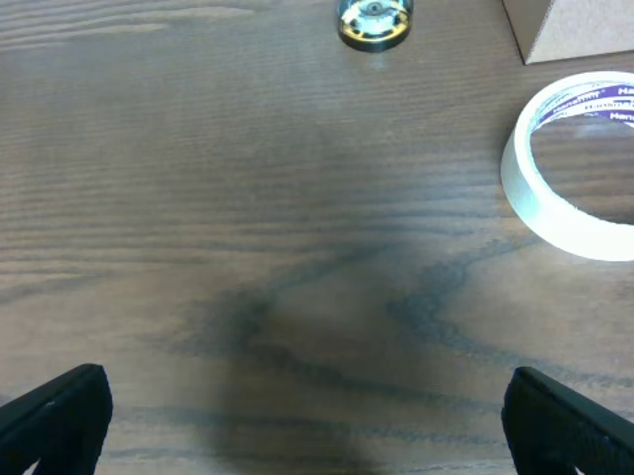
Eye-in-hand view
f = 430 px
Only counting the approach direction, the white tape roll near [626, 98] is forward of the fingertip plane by 15 cm.
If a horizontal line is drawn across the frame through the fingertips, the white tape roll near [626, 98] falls above it.
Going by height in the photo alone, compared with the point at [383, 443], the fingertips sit higher.
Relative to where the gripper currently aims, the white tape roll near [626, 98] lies 16 cm right and 4 cm up.
